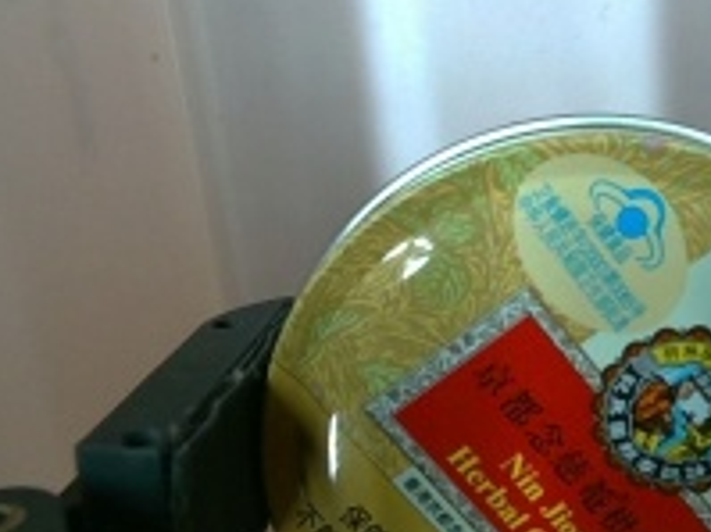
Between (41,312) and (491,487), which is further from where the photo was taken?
(41,312)

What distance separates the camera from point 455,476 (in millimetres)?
71

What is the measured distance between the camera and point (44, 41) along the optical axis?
167 millimetres

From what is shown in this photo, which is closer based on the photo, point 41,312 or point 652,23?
point 652,23

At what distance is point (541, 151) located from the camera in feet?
0.213

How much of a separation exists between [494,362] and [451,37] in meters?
0.097

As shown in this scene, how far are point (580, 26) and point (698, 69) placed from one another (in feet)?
0.078

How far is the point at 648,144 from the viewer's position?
0.207 ft

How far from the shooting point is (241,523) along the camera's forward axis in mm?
74

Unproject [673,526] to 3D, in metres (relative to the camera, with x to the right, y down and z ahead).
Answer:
(0.029, 0.024, 0.067)

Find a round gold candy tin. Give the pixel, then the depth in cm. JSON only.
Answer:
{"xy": [602, 423], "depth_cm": 6.6}

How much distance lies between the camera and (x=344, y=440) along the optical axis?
0.239ft

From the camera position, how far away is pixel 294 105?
0.159 meters

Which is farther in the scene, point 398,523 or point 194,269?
point 194,269

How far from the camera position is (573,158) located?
0.064 meters

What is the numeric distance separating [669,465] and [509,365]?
1.7 centimetres

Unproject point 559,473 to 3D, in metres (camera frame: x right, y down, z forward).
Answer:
(0.018, 0.019, 0.068)

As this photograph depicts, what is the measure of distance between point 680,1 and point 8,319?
153mm
